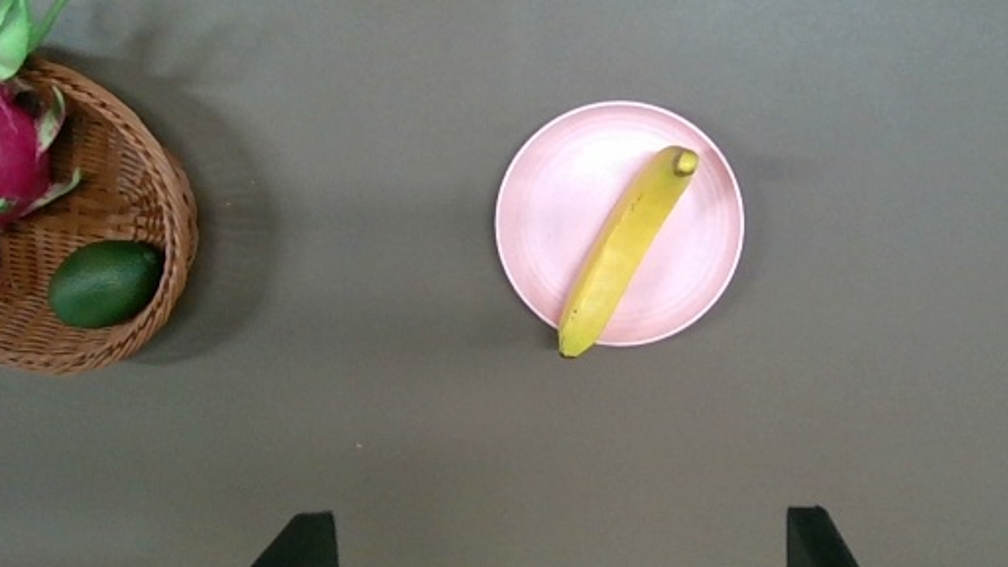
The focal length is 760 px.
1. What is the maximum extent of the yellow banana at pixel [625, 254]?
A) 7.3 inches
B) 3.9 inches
A
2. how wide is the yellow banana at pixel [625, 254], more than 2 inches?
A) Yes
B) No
B
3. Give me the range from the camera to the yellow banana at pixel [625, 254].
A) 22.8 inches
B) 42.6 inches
A
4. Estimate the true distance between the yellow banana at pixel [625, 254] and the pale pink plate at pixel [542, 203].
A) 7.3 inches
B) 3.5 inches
B
